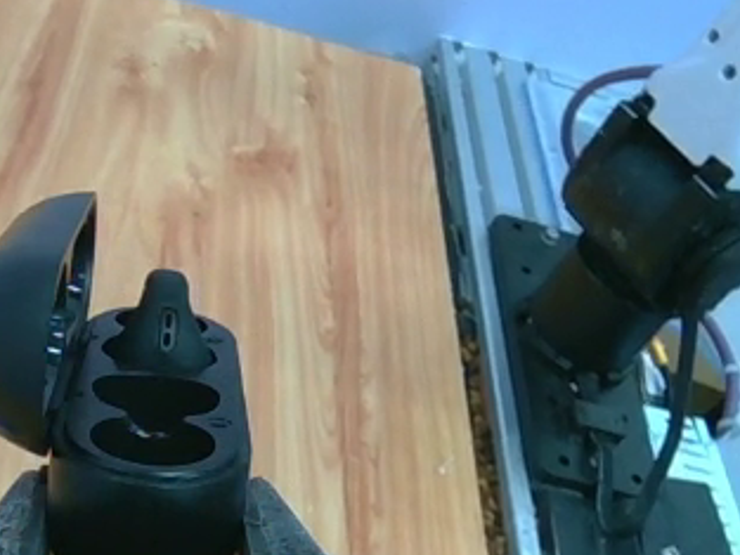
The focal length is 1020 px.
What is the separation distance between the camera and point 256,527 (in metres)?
0.12

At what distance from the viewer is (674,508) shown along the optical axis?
1.780 ft

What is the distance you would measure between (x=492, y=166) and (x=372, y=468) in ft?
0.97

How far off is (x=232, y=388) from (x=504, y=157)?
0.62 meters

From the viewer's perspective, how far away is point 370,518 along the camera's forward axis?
1.521ft

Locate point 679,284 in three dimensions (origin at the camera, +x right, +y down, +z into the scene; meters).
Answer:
(0.138, 0.005, 0.510)

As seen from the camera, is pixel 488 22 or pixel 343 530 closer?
pixel 343 530

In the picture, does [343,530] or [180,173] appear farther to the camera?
[180,173]

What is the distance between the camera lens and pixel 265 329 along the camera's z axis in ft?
1.72

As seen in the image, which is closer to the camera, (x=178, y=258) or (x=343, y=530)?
(x=343, y=530)

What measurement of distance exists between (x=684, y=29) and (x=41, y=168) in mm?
511

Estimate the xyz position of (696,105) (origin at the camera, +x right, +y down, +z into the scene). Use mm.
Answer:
(135, -72, 484)

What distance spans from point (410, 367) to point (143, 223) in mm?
161

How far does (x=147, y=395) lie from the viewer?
129 mm

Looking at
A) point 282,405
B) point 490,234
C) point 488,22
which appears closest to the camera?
point 282,405

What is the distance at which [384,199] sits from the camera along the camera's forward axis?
0.65m

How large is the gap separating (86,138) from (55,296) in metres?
0.49

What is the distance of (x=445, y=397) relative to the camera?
54.0cm

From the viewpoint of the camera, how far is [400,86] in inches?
29.40

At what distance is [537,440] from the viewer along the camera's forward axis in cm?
53.4

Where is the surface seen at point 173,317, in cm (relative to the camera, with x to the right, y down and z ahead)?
(-2.7, 0.5, 13.9)

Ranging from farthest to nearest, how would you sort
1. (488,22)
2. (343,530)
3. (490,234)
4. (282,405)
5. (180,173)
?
1. (488,22)
2. (490,234)
3. (180,173)
4. (282,405)
5. (343,530)
